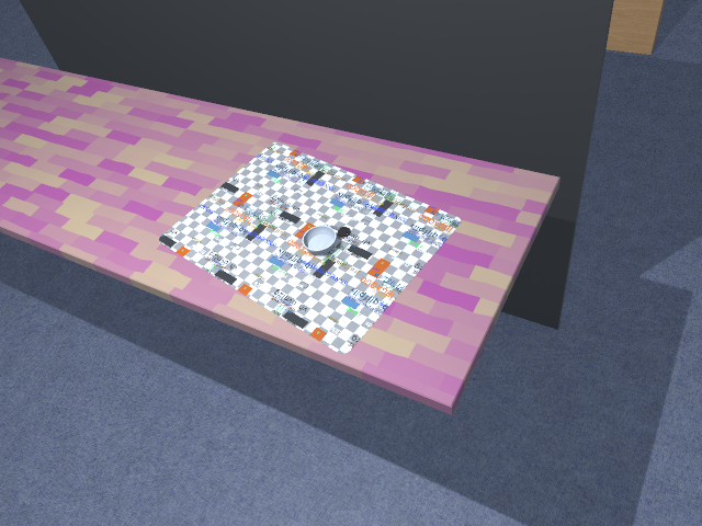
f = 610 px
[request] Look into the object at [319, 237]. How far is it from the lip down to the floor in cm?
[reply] ~1.6 centimetres.
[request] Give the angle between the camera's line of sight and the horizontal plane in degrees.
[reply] ~48 deg.
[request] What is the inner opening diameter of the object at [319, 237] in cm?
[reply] ~6.0 centimetres.
